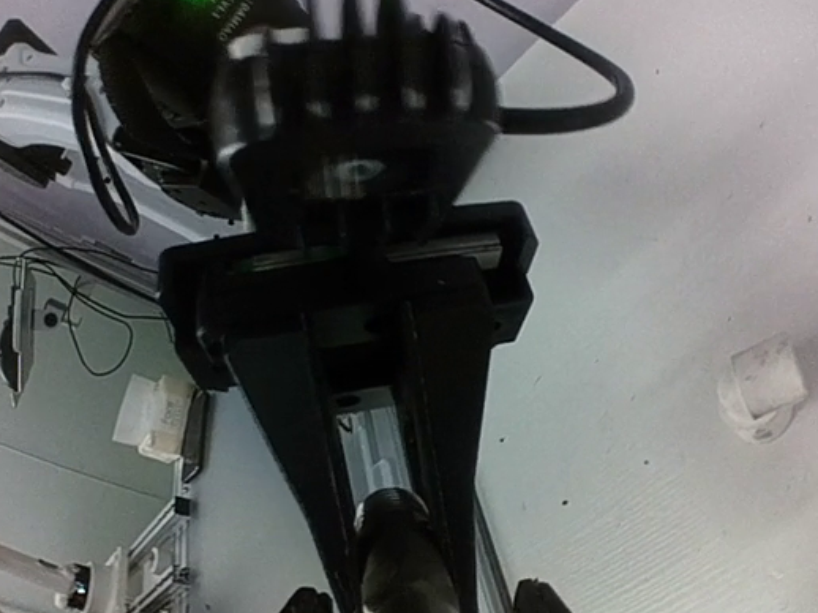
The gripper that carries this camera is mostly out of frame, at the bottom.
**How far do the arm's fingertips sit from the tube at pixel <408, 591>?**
0.5 inches

